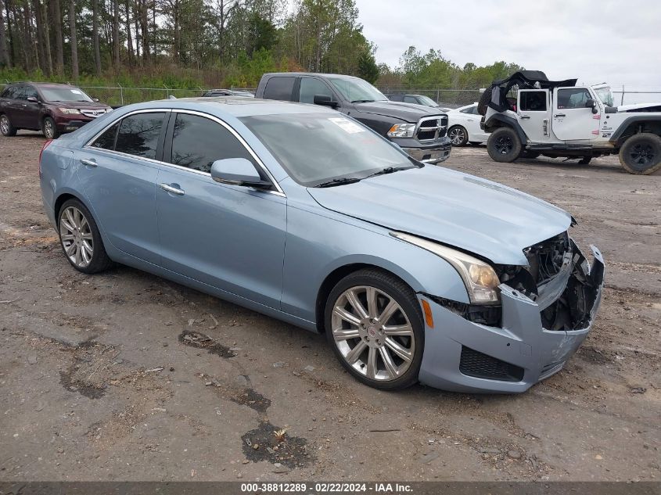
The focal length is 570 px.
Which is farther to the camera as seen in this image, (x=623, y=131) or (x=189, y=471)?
(x=623, y=131)

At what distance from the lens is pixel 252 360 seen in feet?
12.4

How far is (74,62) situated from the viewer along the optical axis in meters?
37.4

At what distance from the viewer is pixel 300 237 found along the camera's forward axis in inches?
140

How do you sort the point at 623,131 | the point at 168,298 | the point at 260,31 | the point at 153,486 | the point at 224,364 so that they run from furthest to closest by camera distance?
1. the point at 260,31
2. the point at 623,131
3. the point at 168,298
4. the point at 224,364
5. the point at 153,486

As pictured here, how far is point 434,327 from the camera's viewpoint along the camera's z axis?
3076 millimetres

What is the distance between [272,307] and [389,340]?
0.92 meters

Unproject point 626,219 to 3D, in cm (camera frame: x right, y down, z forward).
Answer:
(425, -40, 816)

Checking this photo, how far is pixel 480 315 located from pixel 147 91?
105 feet

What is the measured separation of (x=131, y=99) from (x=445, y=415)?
103ft

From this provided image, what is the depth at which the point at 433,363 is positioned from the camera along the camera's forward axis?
3.13 m

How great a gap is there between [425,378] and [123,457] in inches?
64.2

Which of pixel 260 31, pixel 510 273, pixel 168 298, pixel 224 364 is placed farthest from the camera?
pixel 260 31

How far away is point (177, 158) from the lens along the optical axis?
438 cm

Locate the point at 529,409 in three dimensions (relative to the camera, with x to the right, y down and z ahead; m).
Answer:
(1.13, 0.92, 3.23)

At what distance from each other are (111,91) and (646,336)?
31.1 m

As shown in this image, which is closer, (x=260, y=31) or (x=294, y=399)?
(x=294, y=399)

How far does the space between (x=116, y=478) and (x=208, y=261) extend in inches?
69.5

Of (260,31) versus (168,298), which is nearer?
(168,298)

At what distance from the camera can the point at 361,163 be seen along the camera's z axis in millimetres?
4340

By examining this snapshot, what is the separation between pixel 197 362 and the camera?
147 inches

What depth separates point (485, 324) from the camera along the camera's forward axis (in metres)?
3.04

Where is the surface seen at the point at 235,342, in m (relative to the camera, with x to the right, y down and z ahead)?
(-0.68, 0.67, 4.04)
